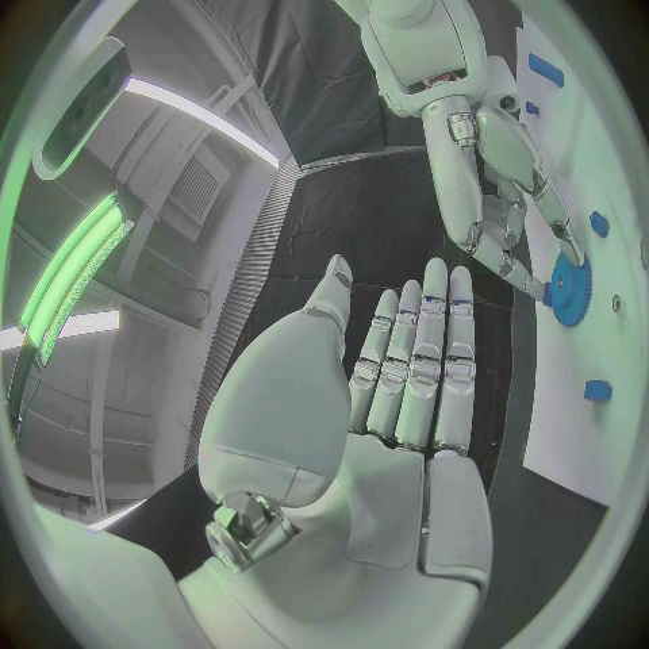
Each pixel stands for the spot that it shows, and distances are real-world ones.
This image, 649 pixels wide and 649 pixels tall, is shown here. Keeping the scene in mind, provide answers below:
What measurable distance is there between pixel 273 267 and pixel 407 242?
2.877 feet

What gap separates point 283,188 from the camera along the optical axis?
1.469 meters

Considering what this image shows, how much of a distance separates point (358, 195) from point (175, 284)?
2070 millimetres

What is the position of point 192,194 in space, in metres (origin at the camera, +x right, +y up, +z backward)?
(-1.584, 1.251, -1.595)

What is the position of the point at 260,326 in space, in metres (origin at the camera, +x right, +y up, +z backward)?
(-0.435, 0.001, -1.143)

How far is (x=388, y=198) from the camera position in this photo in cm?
88.4

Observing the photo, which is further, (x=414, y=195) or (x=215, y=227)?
(x=215, y=227)

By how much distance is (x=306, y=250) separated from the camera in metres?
1.089

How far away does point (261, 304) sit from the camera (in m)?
1.193

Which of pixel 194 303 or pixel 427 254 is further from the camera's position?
pixel 194 303

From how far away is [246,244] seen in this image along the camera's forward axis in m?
1.569

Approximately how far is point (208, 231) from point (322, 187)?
60.92 inches

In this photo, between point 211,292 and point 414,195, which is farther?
point 211,292

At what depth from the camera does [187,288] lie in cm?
174.6

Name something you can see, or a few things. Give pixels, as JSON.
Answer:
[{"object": "gear", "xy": [572, 287]}]

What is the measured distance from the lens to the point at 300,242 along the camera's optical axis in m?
1.133

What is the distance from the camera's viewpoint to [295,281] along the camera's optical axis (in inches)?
42.35

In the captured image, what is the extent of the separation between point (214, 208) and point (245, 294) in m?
1.309
